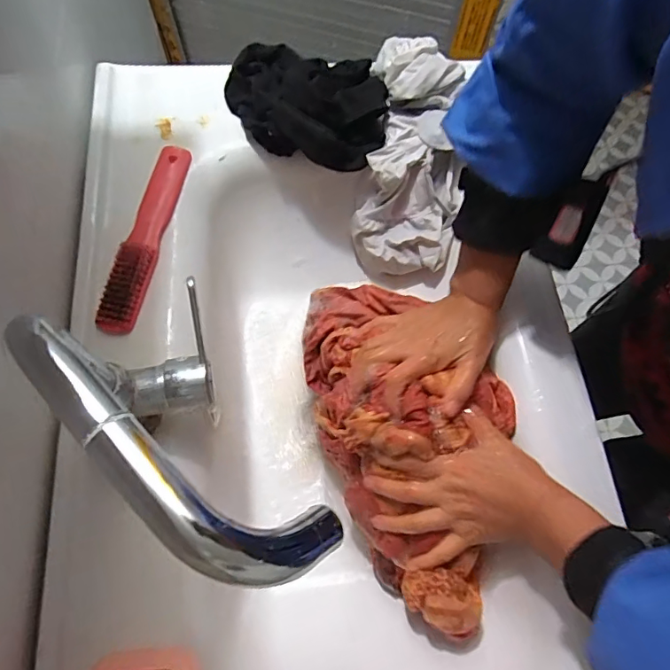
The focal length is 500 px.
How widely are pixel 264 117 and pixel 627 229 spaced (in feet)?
1.554

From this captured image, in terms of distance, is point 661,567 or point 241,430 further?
point 241,430

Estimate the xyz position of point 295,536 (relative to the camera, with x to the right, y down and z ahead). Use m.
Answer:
(-0.018, 0.091, 0.225)

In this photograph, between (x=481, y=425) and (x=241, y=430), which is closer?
(x=481, y=425)

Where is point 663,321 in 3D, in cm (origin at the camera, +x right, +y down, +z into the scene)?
(25.9, -1.1, 39.3)

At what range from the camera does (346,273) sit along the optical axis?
24.73 inches

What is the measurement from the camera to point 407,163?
1.742 ft

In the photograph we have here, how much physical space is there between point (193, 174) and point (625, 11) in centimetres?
40.3

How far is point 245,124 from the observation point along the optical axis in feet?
1.798

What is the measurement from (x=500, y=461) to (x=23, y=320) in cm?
35.8

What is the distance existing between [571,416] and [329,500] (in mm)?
260

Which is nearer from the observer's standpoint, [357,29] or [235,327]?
[235,327]

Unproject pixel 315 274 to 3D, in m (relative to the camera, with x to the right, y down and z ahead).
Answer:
(-0.024, -0.076, 0.622)

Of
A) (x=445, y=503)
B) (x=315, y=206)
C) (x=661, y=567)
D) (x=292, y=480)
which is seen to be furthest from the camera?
(x=315, y=206)

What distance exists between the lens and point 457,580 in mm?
427

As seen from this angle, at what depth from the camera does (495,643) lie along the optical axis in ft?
1.434

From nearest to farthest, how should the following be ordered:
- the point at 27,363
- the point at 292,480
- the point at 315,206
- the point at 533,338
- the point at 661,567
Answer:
the point at 27,363
the point at 661,567
the point at 533,338
the point at 292,480
the point at 315,206

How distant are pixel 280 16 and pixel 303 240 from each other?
18.70 inches

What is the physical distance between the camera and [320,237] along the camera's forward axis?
0.613 metres

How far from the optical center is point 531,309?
19.40 inches

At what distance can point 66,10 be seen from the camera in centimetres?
61.7

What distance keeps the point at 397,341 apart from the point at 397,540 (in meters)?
0.178

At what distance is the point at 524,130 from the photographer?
1.169ft
